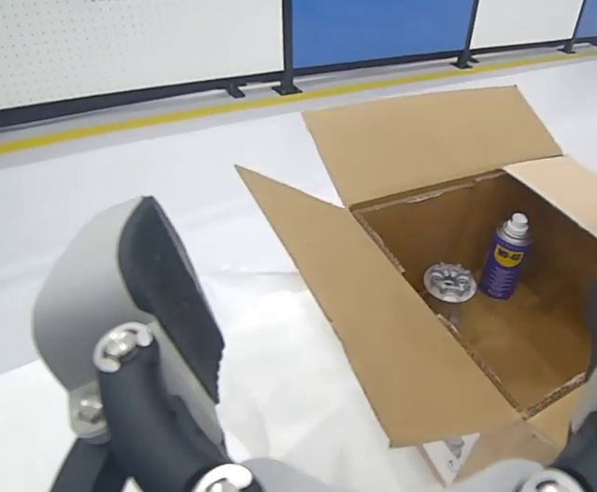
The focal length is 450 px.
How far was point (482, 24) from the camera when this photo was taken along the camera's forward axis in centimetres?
300.3

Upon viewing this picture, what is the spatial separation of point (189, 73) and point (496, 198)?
7.390 feet

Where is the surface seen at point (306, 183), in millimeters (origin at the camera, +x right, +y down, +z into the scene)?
(37, -266, 1900)

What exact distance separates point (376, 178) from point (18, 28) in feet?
7.143

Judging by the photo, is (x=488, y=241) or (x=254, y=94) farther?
(x=254, y=94)

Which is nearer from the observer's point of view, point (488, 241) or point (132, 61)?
point (488, 241)

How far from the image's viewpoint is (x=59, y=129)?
88.60 inches

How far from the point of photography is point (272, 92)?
2.638m

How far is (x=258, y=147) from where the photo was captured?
2139 mm

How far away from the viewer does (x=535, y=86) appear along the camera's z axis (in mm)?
2895

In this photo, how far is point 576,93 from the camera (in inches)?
110.34

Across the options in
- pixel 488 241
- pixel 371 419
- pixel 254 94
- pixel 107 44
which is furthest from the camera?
pixel 254 94

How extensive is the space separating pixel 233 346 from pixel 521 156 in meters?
0.386

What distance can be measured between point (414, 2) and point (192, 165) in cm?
181.8

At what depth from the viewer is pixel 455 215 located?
48.1 centimetres

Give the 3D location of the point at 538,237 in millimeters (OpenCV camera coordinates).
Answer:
(291, -8, 499)

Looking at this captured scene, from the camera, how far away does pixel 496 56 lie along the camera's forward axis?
3.400 metres

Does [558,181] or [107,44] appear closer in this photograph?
[558,181]

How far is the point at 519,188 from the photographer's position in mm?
480

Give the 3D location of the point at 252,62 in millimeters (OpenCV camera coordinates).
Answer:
(-266, -1036, 2505)

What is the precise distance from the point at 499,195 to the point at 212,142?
185.8 centimetres

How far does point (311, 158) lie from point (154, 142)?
73.5 cm

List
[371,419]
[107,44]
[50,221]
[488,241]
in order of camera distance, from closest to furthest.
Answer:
[371,419], [488,241], [50,221], [107,44]
